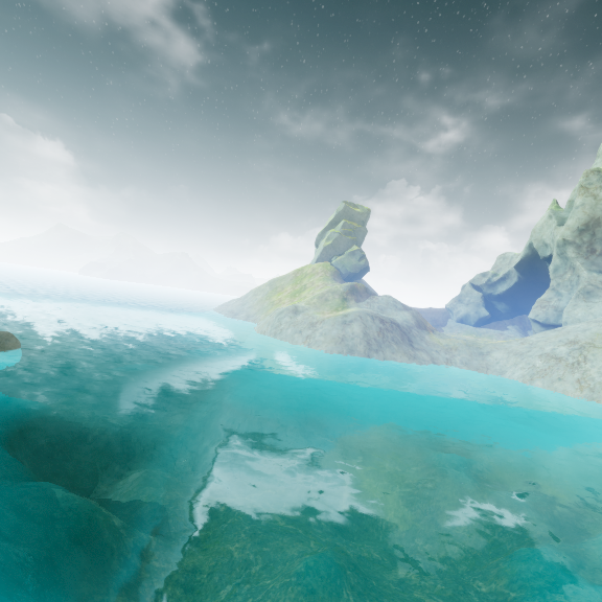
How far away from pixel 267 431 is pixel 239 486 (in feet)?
13.2

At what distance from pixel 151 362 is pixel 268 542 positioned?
109 feet

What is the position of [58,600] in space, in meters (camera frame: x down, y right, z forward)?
(7.83, -6.34, 8.31)

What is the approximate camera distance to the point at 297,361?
32.6 meters

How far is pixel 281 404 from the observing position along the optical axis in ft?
85.5

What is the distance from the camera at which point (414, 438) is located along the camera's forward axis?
2448 centimetres

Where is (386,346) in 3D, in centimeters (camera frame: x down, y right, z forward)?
(482, 881, 3486)

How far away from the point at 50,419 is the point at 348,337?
2562cm

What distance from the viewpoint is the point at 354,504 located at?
20.3 m

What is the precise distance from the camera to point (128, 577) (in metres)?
11.5

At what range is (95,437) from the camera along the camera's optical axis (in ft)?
70.9

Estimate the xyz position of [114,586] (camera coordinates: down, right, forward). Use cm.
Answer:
(944, -615, 1056)

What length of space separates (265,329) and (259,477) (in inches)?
800

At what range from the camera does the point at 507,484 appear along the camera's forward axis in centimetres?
2115

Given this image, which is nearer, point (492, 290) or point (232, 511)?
point (232, 511)

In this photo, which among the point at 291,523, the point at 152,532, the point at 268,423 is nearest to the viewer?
the point at 152,532

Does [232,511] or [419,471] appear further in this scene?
[419,471]

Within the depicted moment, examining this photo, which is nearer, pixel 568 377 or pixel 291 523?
pixel 291 523

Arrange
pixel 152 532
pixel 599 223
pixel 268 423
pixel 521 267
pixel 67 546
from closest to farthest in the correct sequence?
pixel 67 546
pixel 152 532
pixel 268 423
pixel 599 223
pixel 521 267

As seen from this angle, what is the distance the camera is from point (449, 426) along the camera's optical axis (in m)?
25.8

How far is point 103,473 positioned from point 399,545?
18141 mm

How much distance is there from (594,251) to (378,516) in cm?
4441

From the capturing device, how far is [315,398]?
27.8 metres
